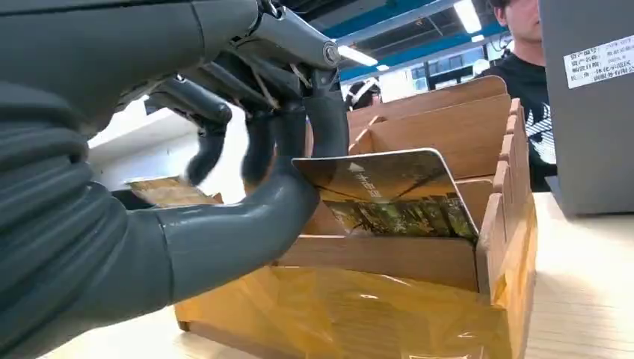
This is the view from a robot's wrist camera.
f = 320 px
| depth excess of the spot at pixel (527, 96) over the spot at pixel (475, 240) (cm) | 66 |
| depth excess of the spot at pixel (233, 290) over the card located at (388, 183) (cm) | 8 |
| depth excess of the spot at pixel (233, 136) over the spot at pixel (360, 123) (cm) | 28 |
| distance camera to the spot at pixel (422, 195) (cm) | 9 |
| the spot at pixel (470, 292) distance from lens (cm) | 10 |
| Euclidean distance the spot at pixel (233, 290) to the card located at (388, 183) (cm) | 12 |
